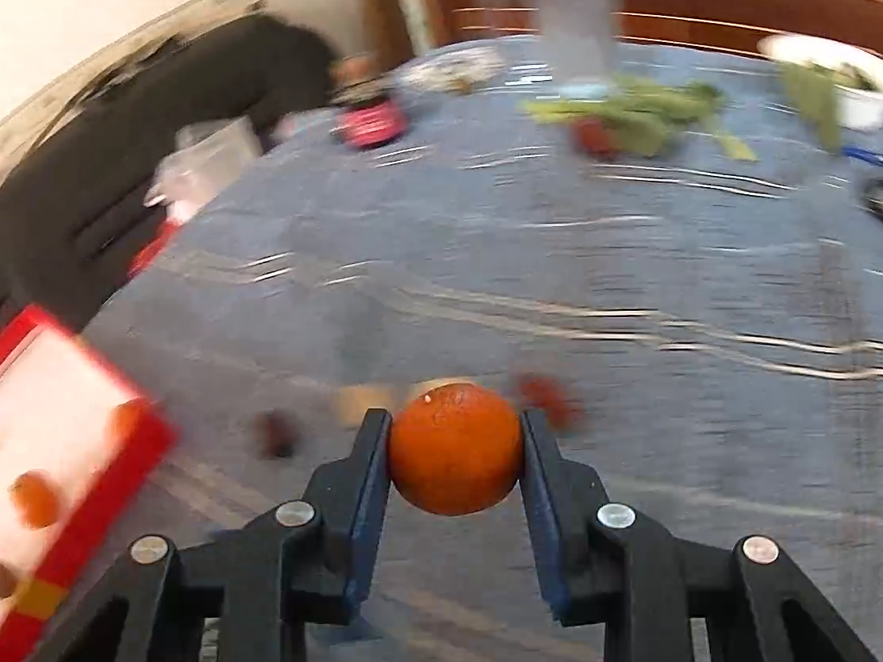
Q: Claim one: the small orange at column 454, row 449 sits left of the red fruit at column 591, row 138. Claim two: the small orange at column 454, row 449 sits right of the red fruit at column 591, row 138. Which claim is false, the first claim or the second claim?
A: the second claim
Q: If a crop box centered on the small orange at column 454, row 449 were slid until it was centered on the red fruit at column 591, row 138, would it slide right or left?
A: right
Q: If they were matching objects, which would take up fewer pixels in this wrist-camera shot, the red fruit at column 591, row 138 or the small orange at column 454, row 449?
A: the red fruit
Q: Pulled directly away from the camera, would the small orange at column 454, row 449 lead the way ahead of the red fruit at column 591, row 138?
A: no
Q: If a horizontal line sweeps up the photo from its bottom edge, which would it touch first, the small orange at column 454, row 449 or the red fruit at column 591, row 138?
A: the small orange
